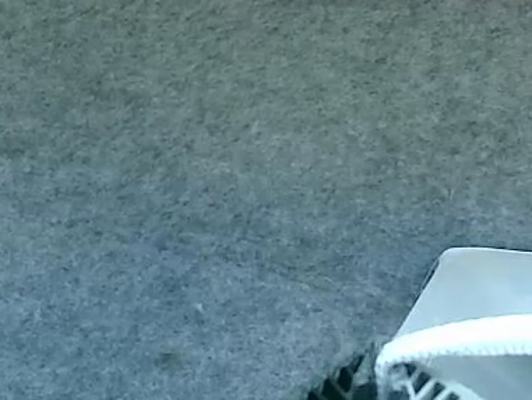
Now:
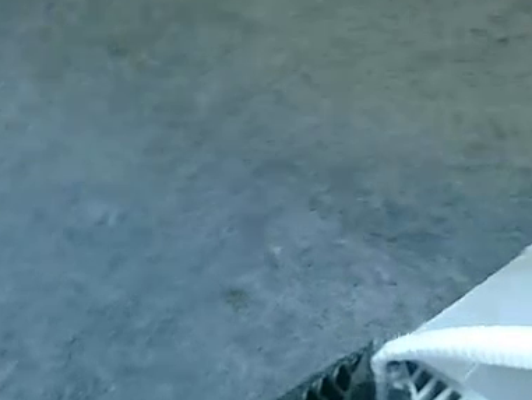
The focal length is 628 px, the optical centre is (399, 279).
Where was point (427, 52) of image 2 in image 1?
[308, 86]
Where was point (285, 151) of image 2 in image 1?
[190, 209]
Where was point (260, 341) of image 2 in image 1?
[200, 398]
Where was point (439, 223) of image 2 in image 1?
[350, 244]
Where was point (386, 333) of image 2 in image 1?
[320, 361]
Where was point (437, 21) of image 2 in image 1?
[311, 55]
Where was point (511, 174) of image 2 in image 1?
[410, 182]
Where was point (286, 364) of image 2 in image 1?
out of view
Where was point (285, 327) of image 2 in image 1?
[222, 379]
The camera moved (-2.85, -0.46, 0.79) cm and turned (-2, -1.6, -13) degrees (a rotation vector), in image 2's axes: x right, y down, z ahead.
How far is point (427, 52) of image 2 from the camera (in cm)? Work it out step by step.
Match in image 1: (308, 86)
Lens distortion: small
Corrected for the turn = (308, 86) rotated by (2, 1.6, 13) degrees = (373, 49)
Disparity in x = 373 − 427 = -54 px
Pixels from centre = 373 − 399 = -26 px
Depth = (focal length × move right − pixels from centre × move ahead) ÷ disparity = (628 × (-2.85) − (-26) × 0.79) ÷ (-54) = (-1789.8 − (-20.54)) ÷ (-54) = -1769.26 ÷ (-54) = 32.8 cm
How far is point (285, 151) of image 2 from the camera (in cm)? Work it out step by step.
Match in image 1: (190, 209)
Lens distortion: small
Corrected for the turn = (190, 209) rotated by (2, 1.6, 13) degrees = (231, 144)
Disparity in x = 231 − 285 = -54 px
Pixels from centre = 231 − 399 = -168 px
Depth = (focal length × move right − pixels from centre × move ahead) ÷ disparity = (628 × (-2.85) − (-168) × 0.79) ÷ (-54) = (-1789.8 − (-132.72)) ÷ (-54) = -1657.08 ÷ (-54) = 30.7 cm
